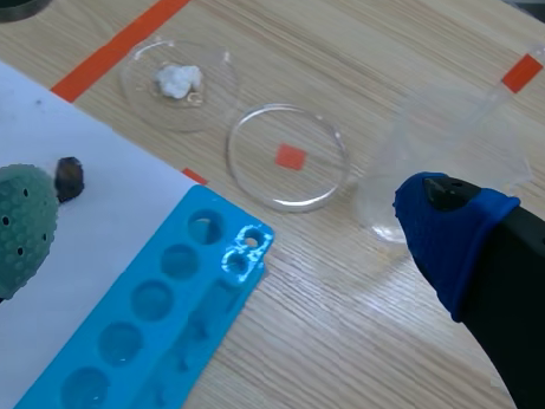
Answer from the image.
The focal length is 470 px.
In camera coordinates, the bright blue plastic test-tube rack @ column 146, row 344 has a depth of 20 cm.
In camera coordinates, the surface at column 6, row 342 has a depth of 26 cm.
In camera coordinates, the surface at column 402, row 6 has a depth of 46 cm.
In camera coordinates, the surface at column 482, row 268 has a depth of 9 cm.
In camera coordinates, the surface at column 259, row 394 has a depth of 27 cm.
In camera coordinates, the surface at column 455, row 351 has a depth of 31 cm.
